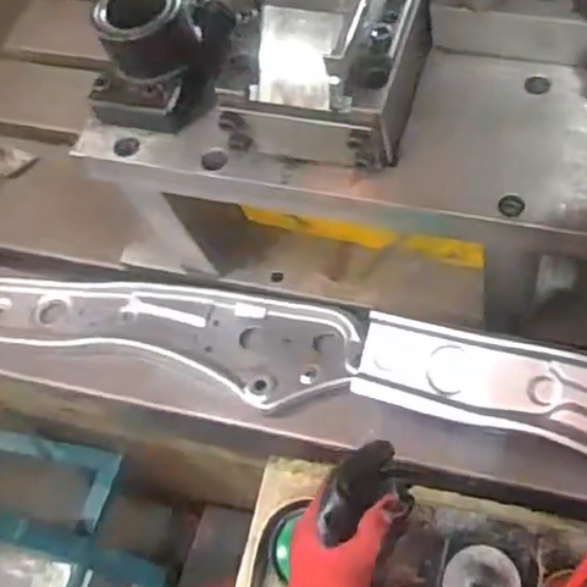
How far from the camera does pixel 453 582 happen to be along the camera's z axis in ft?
2.142

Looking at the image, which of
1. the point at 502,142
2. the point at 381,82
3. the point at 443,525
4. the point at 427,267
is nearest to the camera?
the point at 381,82

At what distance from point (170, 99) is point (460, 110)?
0.781 feet

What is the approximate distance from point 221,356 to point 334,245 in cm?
15.9

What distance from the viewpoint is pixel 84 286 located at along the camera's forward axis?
85.5 centimetres

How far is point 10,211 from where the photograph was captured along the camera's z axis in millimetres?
911

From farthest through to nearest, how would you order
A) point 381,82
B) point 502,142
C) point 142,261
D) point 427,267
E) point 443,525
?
point 142,261 > point 427,267 > point 443,525 > point 502,142 > point 381,82

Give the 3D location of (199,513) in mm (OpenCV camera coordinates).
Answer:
(-169, 421, 1504)

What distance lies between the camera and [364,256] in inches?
29.90

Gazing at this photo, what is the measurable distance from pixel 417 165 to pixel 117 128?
249 mm

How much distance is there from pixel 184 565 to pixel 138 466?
20.7cm

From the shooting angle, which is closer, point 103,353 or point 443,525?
point 443,525

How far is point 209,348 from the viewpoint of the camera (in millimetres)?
775

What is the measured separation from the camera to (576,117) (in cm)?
55.9

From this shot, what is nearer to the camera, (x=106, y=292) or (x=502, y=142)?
(x=502, y=142)

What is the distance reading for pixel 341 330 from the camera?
0.754m

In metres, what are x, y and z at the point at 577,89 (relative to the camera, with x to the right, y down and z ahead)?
(0.228, -0.165, 0.556)

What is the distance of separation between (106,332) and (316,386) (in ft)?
0.782

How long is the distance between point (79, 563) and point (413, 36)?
0.933m

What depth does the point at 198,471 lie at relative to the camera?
144.5cm

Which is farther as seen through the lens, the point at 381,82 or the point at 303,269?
the point at 303,269

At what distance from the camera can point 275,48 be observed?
539mm

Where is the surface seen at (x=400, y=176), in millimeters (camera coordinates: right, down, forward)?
(95, -103, 635)
